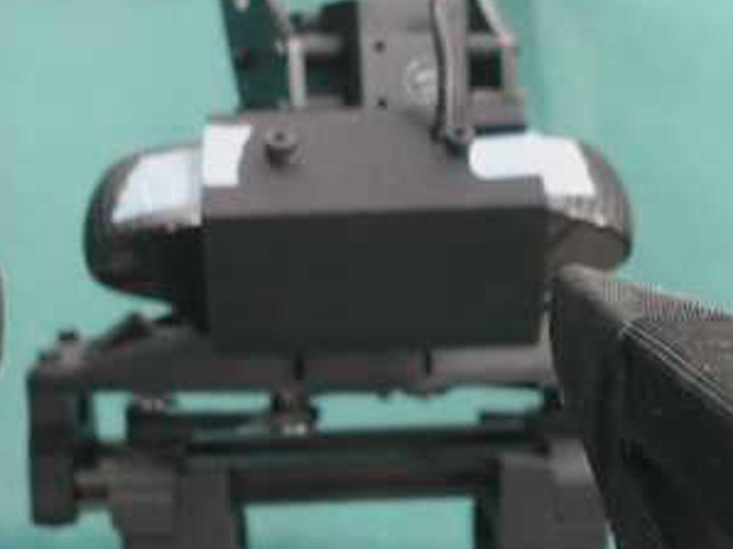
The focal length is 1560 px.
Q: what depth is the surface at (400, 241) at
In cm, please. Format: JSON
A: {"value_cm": 24.2}
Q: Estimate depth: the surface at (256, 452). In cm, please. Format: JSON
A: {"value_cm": 29.8}
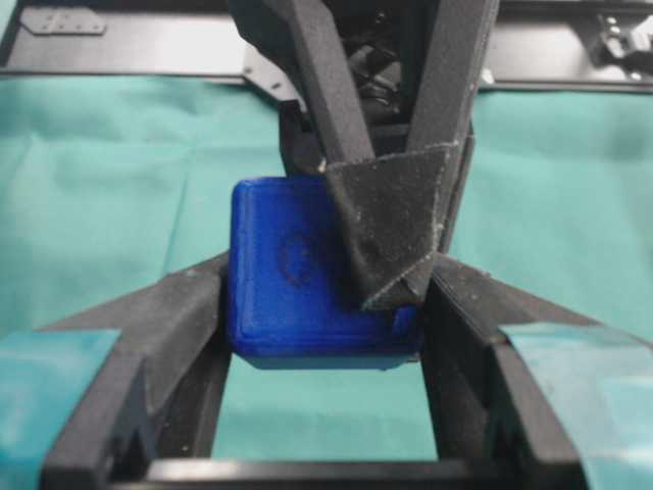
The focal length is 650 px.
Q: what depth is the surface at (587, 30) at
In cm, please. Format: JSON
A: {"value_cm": 72.3}
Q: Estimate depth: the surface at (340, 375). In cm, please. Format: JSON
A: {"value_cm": 45.9}
